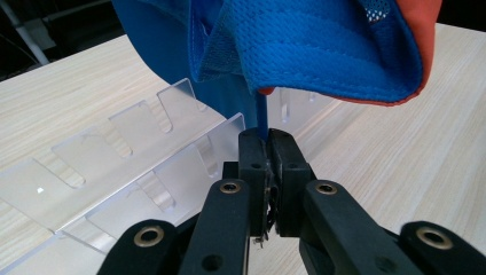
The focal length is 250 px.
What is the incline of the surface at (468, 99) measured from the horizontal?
0 degrees

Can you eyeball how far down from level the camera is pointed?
46 degrees

